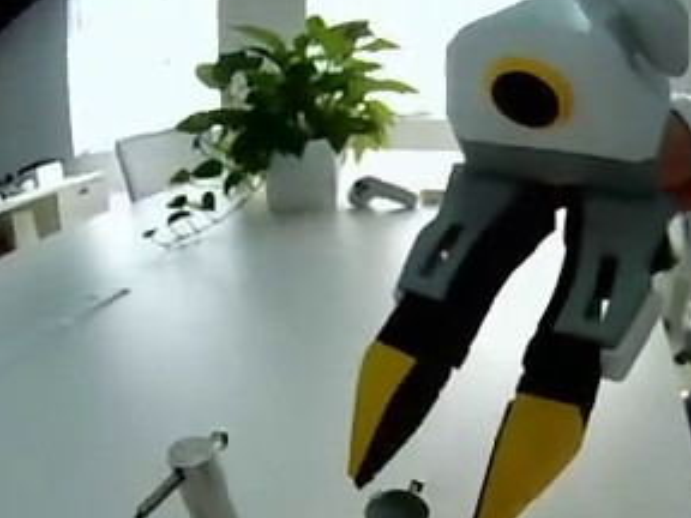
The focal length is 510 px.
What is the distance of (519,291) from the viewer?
1.606ft

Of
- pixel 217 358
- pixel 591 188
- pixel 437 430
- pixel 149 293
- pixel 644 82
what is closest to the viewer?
pixel 644 82

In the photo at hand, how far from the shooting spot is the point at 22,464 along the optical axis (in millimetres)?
266

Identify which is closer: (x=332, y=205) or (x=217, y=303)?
(x=217, y=303)

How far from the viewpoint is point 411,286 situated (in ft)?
0.606

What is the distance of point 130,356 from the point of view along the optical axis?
40.1 centimetres

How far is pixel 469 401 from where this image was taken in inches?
12.00

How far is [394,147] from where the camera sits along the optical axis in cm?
259.7

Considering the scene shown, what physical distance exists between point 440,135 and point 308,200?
1.750 metres

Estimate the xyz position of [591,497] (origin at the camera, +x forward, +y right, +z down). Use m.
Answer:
(0.212, 0.122, 0.115)

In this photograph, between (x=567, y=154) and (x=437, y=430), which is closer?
(x=567, y=154)

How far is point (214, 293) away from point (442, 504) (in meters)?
0.368

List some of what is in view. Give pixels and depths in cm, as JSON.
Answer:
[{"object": "potted plant", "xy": [291, 85], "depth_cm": 83.8}]

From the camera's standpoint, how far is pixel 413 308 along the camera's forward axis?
18.0 centimetres

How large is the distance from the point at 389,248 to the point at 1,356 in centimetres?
47.1

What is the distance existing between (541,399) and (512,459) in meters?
0.020

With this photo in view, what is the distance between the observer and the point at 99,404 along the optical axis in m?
0.330

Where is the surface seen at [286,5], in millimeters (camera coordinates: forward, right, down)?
(2607, -364, -1436)
